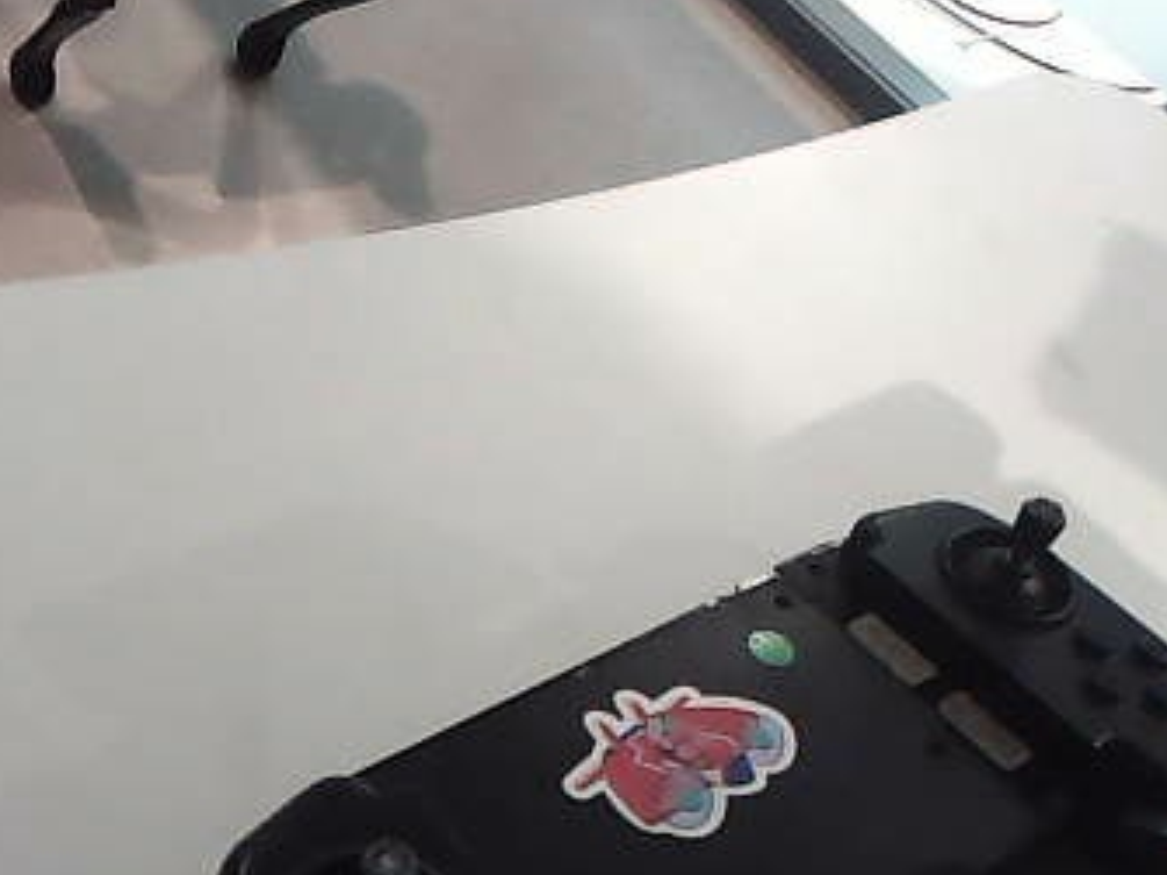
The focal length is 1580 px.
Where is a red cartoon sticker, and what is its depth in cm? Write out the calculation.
Location: (681, 751)
Opposite edges: (594, 745), (769, 780)
Apparent span = sqrt((769 - 594)**2 + (780 - 745)**2) = 178 px
Physical span ~ 3.7 cm
Distance = focal length * physical span / apparent span = 1580 * 3.7 / 178 = 32.8 cm
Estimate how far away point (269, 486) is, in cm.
37.9
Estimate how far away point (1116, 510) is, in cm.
45.8
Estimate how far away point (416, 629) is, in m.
0.362
